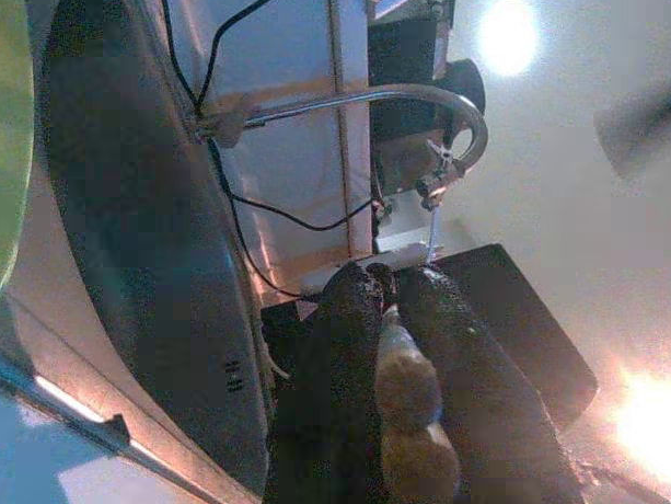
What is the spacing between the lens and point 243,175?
642mm

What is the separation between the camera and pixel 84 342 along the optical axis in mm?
132

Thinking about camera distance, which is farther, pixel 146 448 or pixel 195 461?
pixel 195 461

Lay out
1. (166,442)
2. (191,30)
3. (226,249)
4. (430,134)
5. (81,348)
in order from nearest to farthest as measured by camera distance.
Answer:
(81,348)
(166,442)
(191,30)
(226,249)
(430,134)

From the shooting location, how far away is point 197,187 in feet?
1.706

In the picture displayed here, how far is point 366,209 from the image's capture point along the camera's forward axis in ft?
2.396

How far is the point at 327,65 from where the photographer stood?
0.539m

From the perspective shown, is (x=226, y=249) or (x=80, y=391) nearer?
(x=80, y=391)

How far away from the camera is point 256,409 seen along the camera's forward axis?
20.63 inches

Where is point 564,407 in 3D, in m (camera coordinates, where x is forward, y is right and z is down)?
(0.608, 0.316, 0.215)

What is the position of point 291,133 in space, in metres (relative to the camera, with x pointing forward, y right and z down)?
(0.606, -0.061, -0.162)

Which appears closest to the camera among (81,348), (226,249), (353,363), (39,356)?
(353,363)

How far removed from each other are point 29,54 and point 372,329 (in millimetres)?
123

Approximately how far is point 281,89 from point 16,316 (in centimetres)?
49.3

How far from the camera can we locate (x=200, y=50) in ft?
1.594

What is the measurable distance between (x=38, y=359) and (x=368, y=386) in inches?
3.42

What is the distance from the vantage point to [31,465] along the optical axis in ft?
0.325

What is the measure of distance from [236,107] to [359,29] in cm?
16.8

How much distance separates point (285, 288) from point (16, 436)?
704 millimetres

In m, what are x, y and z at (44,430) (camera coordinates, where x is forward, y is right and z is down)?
(0.106, -0.071, 0.043)

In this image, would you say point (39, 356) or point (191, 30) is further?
point (191, 30)

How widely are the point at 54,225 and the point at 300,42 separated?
0.444 metres

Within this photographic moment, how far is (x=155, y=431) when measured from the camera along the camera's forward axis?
6.24 inches
